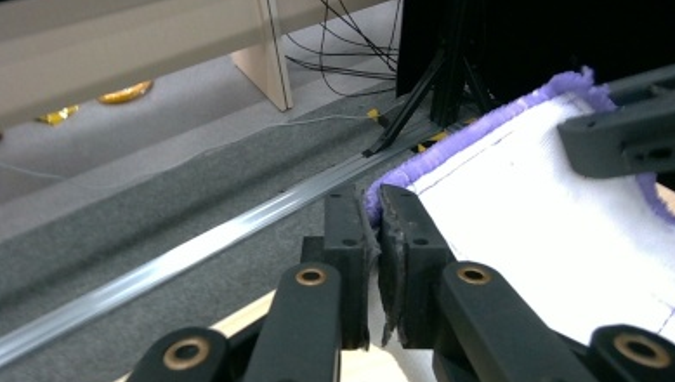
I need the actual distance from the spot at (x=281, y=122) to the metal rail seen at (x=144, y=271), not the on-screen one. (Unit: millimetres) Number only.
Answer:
773
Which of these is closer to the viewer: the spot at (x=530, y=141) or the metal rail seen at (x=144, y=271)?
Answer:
spot at (x=530, y=141)
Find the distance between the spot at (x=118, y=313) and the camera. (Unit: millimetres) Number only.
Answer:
1029
